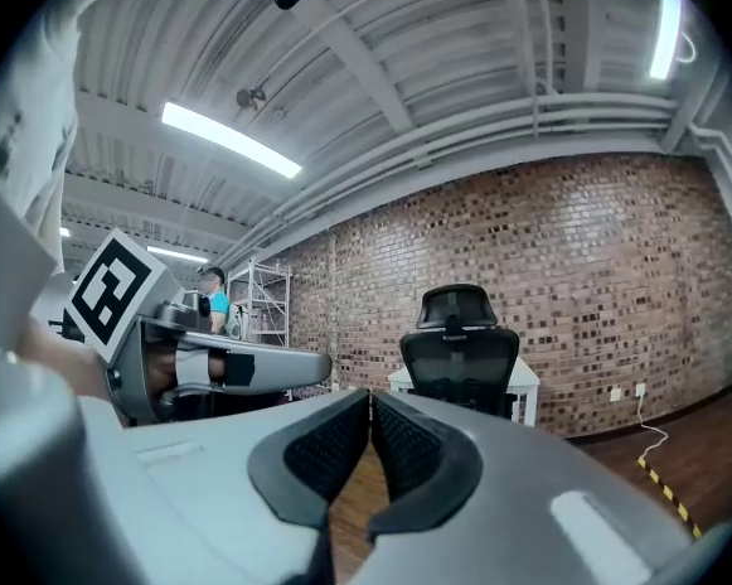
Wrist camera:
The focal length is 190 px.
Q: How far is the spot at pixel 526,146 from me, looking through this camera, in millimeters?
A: ~1151 millimeters.
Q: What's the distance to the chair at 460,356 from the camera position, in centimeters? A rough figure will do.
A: ~73 centimeters.
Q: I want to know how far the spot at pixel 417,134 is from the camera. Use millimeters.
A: ~1255 millimeters.
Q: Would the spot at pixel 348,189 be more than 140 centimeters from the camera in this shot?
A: Yep.
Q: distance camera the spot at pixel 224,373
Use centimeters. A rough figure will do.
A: ~9 centimeters.
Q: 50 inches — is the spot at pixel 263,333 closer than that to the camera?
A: Nope.
